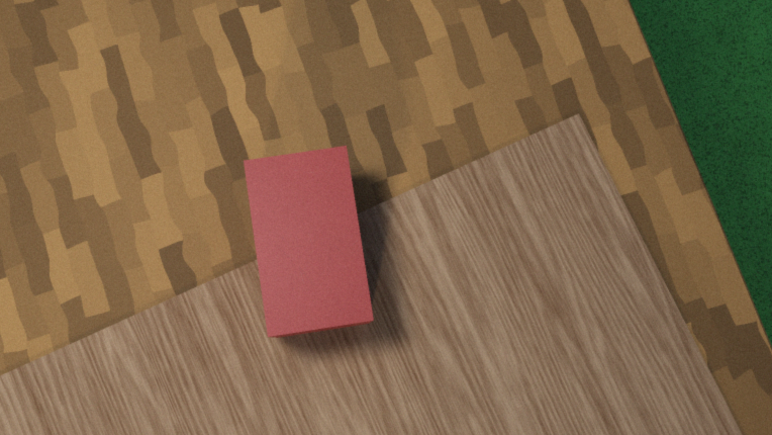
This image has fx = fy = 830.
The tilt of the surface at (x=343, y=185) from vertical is 90 deg.
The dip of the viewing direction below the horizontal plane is 81 deg.
